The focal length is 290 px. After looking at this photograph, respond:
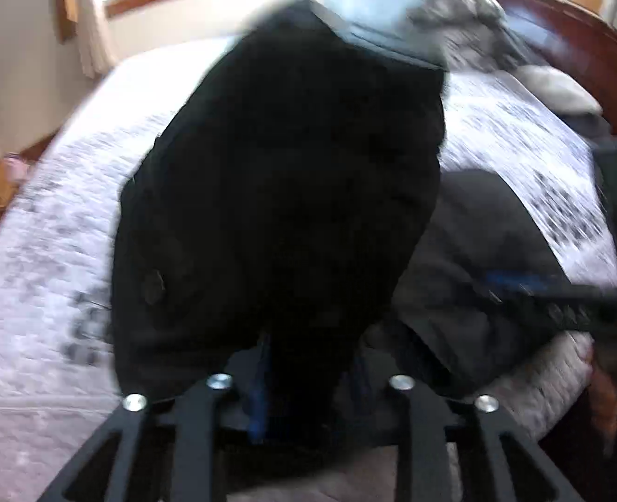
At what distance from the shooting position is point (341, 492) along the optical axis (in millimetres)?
145

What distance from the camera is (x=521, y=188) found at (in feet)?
1.15

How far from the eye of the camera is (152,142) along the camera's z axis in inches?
17.80

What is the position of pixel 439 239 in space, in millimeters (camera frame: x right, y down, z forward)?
(120, -11, 243)

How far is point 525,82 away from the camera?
72.8 centimetres

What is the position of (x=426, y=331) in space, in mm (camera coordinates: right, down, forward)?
(90, 61, 200)

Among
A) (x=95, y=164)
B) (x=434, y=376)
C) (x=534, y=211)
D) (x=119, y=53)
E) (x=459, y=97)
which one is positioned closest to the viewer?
(x=434, y=376)

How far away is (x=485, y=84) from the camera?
740 millimetres

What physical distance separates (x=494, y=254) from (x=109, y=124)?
2.640 ft

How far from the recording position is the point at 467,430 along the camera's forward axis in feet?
0.20

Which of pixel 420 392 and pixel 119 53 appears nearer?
pixel 420 392

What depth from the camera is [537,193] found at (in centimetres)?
34.7

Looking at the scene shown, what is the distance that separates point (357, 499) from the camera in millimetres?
141

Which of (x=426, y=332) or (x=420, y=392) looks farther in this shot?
(x=426, y=332)

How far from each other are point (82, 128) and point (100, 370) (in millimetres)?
711

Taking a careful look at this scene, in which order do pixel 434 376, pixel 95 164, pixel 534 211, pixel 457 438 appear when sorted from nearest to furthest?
pixel 457 438, pixel 434 376, pixel 534 211, pixel 95 164

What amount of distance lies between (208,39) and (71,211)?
171.4 centimetres

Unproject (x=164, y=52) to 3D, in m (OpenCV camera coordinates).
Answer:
(-0.758, -1.056, 1.099)

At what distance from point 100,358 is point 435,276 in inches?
12.25

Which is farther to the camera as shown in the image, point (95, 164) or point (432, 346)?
point (95, 164)

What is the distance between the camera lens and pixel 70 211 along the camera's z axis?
33.5 cm

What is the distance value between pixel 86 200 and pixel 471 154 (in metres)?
0.63

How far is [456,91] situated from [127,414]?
3.018ft
